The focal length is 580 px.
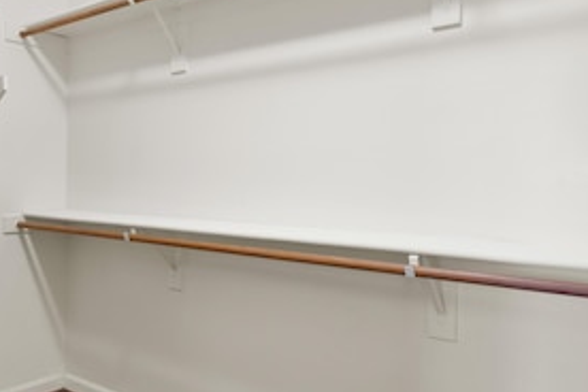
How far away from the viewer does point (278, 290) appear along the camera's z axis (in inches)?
93.6

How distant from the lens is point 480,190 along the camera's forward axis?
1.98 meters

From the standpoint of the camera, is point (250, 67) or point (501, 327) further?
point (250, 67)

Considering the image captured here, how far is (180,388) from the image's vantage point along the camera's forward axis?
8.75ft

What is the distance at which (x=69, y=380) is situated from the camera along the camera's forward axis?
9.98ft

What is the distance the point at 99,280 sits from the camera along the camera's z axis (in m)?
2.94

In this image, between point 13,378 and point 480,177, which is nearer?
point 480,177

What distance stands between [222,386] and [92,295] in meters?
0.93

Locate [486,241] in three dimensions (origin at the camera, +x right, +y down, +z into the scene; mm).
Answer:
(552, 136, 1936)

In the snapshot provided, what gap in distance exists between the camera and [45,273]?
2949 mm

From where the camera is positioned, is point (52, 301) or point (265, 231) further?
point (52, 301)

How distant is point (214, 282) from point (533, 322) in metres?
1.23

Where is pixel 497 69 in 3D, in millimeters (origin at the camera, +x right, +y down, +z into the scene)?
(588, -390, 1943)

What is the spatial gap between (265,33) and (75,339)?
194 cm

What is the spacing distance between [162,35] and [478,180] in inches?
60.3

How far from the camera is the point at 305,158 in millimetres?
2290

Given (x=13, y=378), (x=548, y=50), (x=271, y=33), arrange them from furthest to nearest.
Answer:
(x=13, y=378), (x=271, y=33), (x=548, y=50)

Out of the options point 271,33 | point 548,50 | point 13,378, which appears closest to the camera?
point 548,50

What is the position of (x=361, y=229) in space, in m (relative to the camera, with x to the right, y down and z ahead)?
(0.21, 0.12, 2.17)

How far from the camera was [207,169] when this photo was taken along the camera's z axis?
2549mm

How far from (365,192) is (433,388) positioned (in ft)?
2.24

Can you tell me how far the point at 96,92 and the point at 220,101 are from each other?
83cm

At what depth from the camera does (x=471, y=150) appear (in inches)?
78.3
